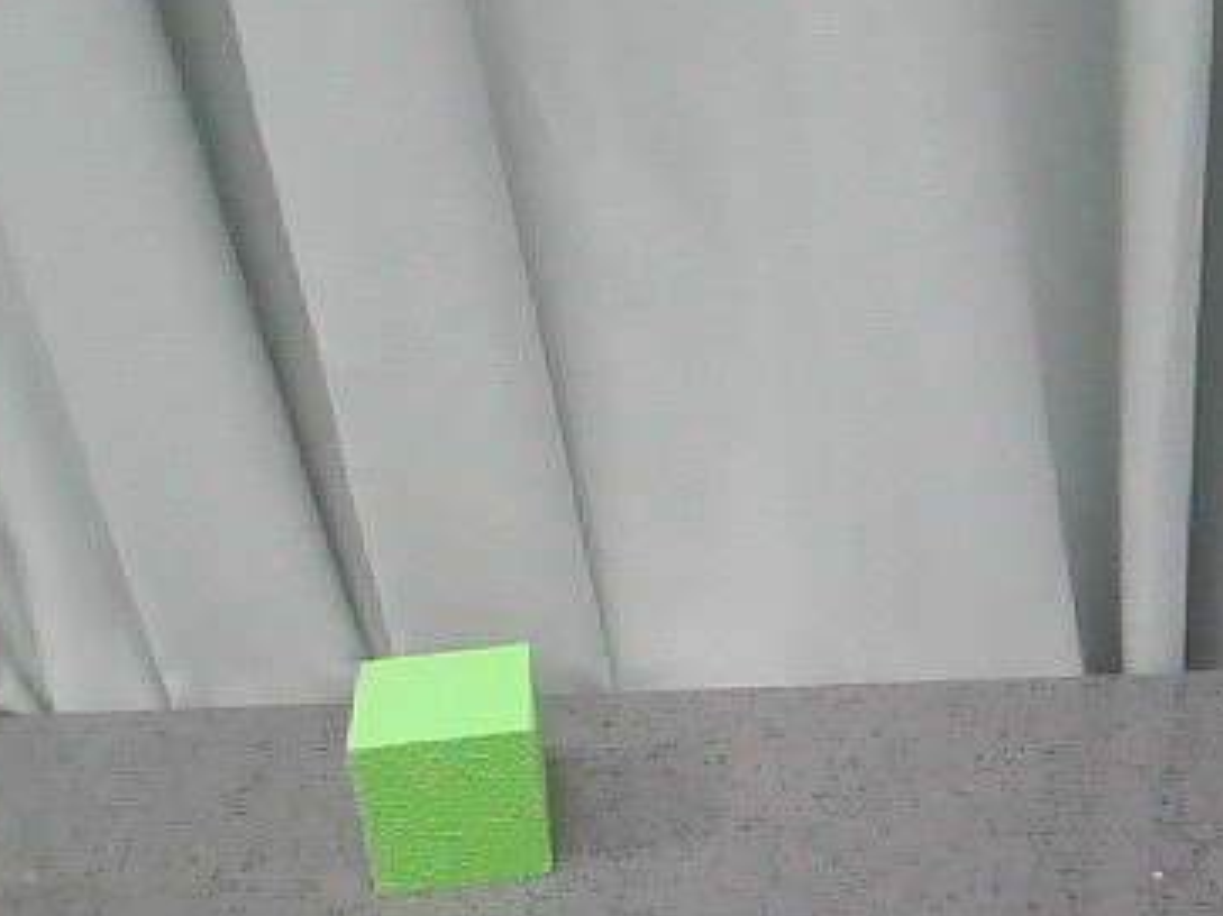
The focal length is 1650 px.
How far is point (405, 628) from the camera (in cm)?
66.5
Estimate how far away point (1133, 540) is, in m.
0.671
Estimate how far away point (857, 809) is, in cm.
60.8
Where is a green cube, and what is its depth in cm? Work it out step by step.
Pixel: (443, 729)
Endpoints: (434, 656), (462, 883)
Span in the image = √((462 - 434)² + (883 - 656)²) = 229 px
Physical span ≈ 8.1 cm
Distance from the camera = focal length · physical span / span in the image = 1650 · 8.1 / 229 = 58.4 cm
